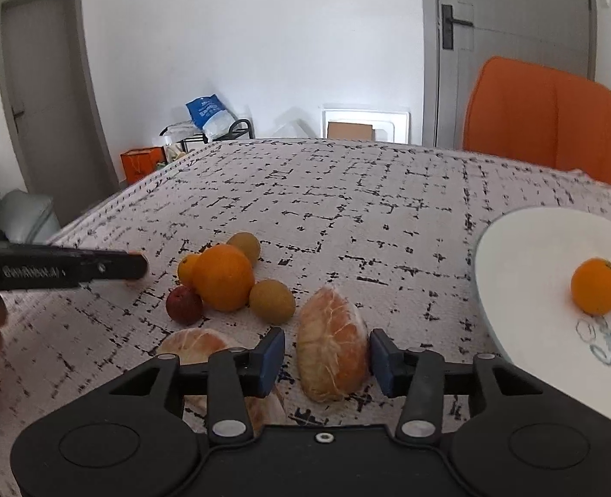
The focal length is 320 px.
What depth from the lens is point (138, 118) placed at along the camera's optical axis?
2.12 meters

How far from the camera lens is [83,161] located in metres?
2.12

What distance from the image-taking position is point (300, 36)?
144.1 centimetres

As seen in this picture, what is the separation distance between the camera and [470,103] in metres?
0.51

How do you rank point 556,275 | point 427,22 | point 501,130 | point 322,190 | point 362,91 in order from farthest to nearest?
point 362,91
point 427,22
point 501,130
point 322,190
point 556,275

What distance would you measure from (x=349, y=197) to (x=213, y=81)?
1887 millimetres

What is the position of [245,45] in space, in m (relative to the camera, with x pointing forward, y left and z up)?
(1.570, 0.362, 1.167)

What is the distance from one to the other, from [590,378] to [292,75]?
1811mm

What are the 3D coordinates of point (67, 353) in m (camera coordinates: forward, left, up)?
(0.172, 0.170, -0.071)

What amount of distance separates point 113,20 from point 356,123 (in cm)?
206.2

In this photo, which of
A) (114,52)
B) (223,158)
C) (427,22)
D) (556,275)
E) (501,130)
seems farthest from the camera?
(114,52)

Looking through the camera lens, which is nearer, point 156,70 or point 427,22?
point 427,22

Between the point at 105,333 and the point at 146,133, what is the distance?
247.9cm

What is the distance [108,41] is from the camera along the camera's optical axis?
1.78m

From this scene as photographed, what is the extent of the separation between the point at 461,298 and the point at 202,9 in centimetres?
211.7

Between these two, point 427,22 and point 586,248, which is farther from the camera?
point 427,22

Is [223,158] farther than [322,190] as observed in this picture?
Yes

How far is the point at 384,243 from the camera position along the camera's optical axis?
0.770ft

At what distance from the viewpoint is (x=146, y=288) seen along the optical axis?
0.22 meters

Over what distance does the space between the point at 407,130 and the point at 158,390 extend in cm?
166.4

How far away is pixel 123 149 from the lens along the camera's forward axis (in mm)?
2361

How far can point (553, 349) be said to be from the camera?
0.437 ft

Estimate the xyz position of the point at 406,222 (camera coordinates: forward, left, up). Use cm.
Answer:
(25.2, -8.1, 2.1)
